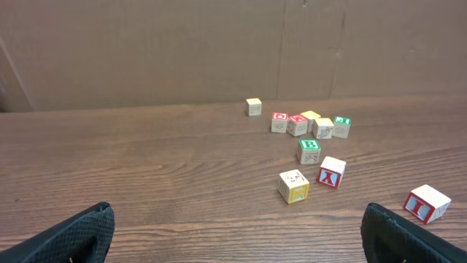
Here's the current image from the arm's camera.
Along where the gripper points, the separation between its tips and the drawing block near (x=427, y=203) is 14 cm.
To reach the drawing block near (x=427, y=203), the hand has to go right.
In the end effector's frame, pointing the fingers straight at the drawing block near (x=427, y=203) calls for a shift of 23 cm to the right and 13 cm down.
